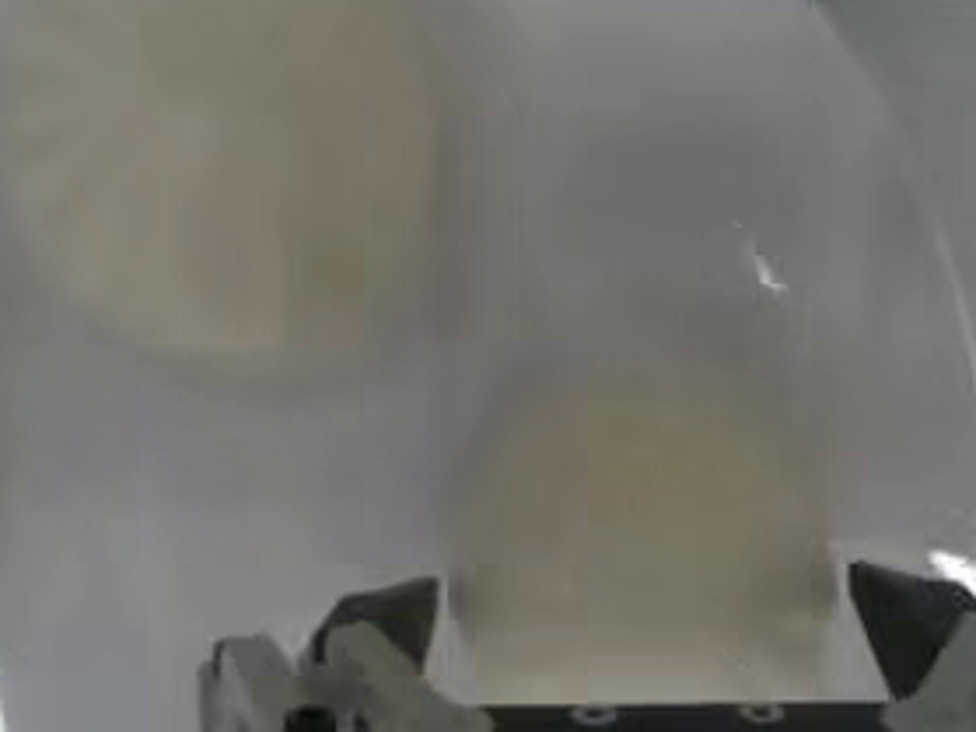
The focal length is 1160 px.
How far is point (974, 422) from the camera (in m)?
0.256
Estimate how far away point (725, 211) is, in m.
0.240
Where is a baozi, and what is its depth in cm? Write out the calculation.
Position in the image: (222, 131)
Endpoints: (5, 122), (439, 122)
Span in the image = 439 - 5 = 434 px
Physical span ≈ 8.0 cm
Depth = focal length × physical span / span in the image = 1160 × 8.0 / 434 = 21.4 cm
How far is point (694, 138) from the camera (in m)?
0.235
